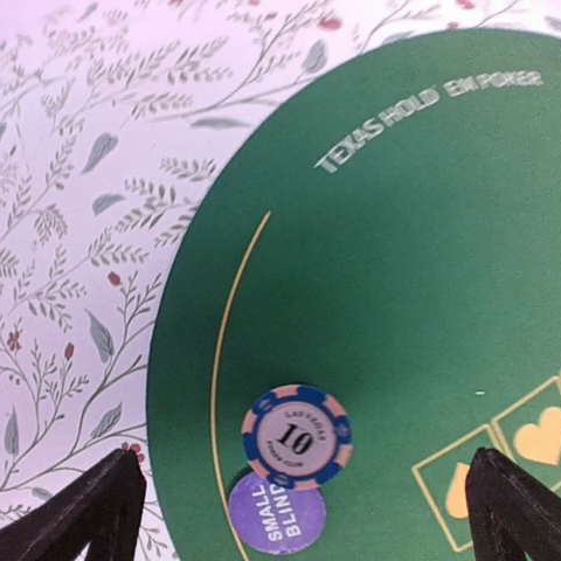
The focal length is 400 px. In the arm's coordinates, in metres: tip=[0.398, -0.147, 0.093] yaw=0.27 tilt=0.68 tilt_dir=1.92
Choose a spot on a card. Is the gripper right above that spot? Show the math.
Card: pixel (539, 431)
Where the gripper would land: (313, 446)
Gap right in the picture ≈ 0.112 m
Gap up in the picture ≈ -0.010 m, ignoring height (the point only appears above the landing spot because of the viewpoint)
Picture right, in the arm's axes = (cos(yaw), sin(yaw)) = (cos(0.27), sin(0.27)) = (0.964, 0.267)
Picture up, in the arm's axes = (-sin(yaw), cos(yaw)) = (-0.267, 0.964)
Move = gap right × picture right + gap up × picture up = 0.112 × (0.964, 0.267) + (-0.010) × (-0.267, 0.964) = (0.111, 0.020) m
Target = tip + move = (0.398, -0.147) + (0.111, 0.020) = (0.509, -0.127) m
Distance to move = √(0.111² + 0.020²) = 0.113 m
Lined up (within 0.02 m)? 0.113 ≥ 0.02, so no
